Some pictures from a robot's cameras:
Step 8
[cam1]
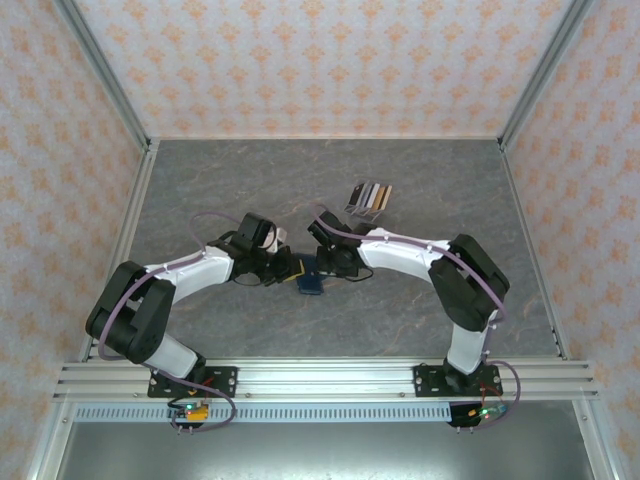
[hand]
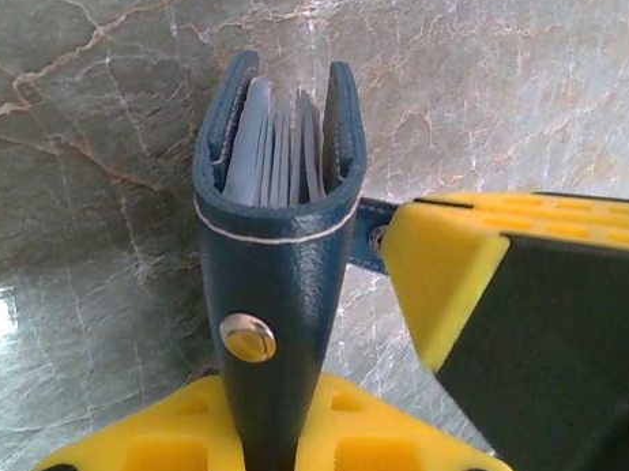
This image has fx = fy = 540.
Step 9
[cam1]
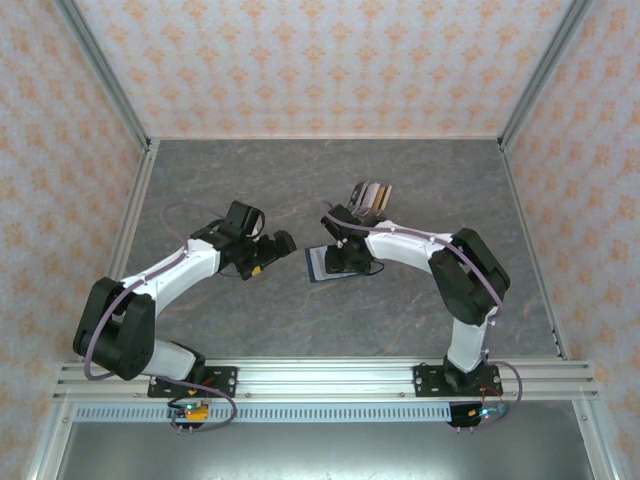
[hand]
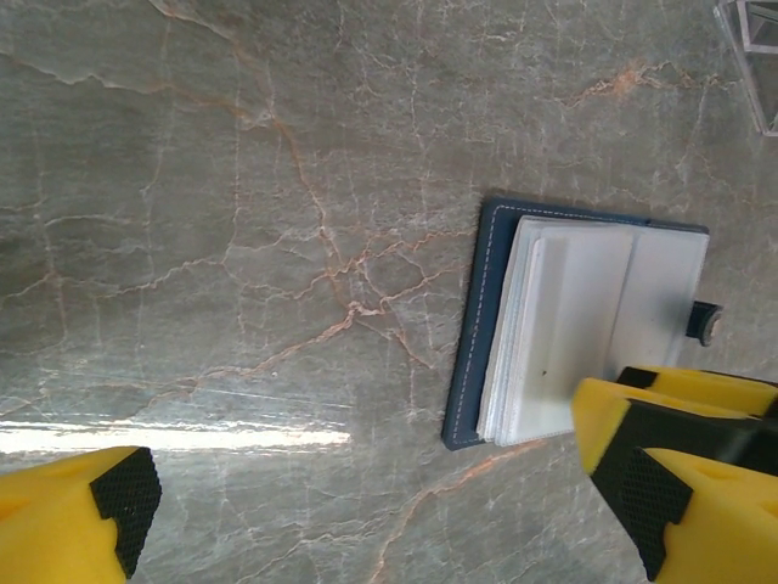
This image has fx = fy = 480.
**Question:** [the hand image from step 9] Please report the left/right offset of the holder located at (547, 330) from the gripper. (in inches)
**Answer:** right by 2.6 in

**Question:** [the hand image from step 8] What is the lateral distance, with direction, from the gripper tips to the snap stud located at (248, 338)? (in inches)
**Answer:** left by 0.1 in

